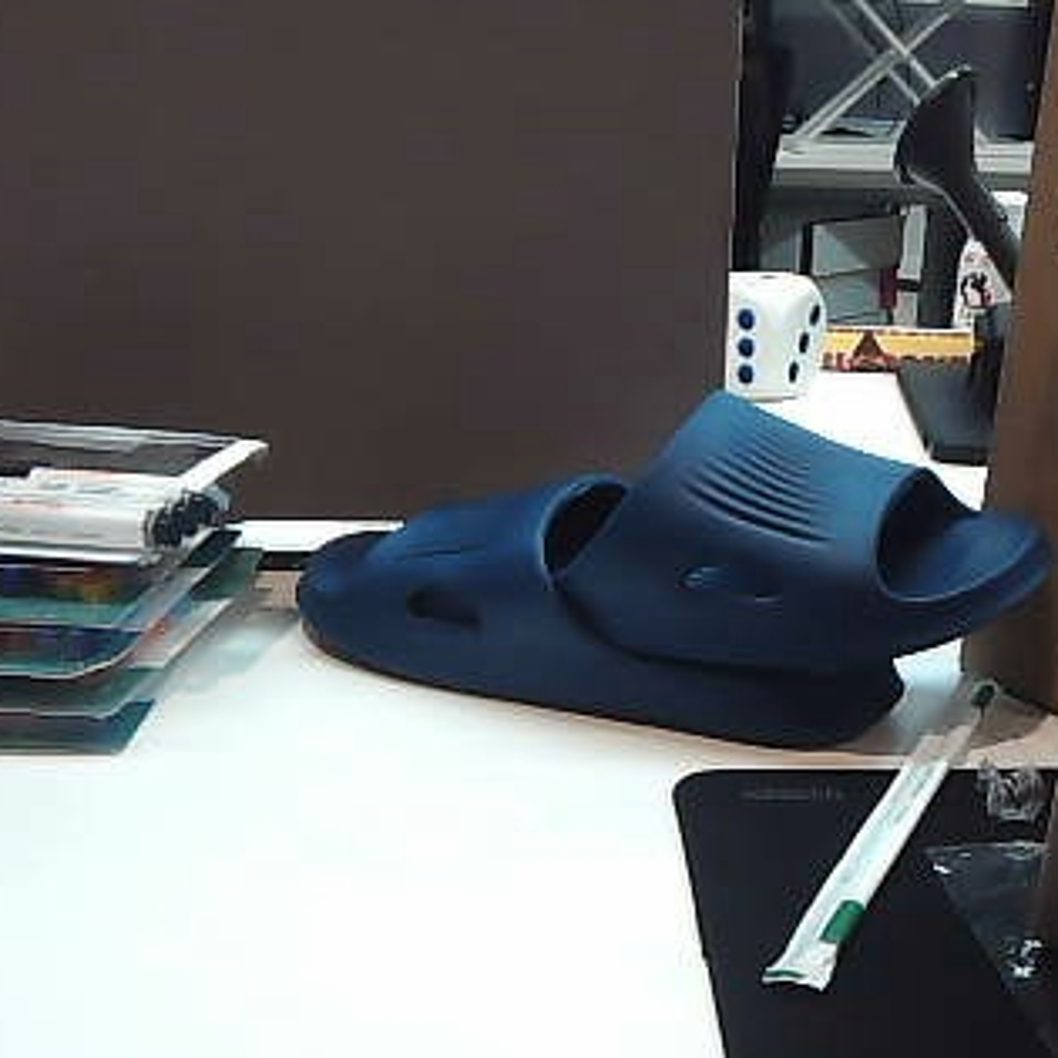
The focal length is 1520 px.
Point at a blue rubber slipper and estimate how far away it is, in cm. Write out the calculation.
Location: (767, 549)
Endpoints: (622, 500), (968, 630)
Span in pixels = sqrt((968 - 622)**2 + (630 - 500)**2) = 370 px
Physical span ~ 13.8 cm
Distance from the camera = focal length * physical span / span in pixels = 1520 * 13.8 / 370 = 56.7 cm
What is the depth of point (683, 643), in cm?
58.4
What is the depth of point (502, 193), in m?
0.71
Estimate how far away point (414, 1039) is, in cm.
40.9
